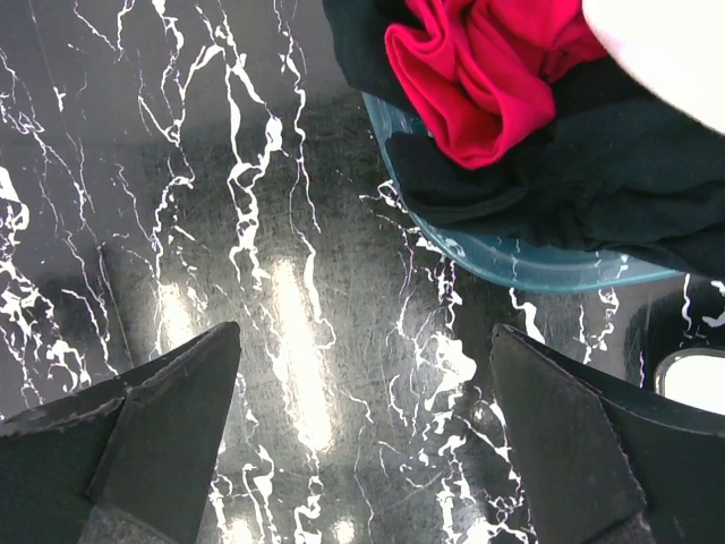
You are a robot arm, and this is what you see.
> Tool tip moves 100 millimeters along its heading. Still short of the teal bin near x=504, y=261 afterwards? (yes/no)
no
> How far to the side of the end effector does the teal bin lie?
right: 64 millimeters
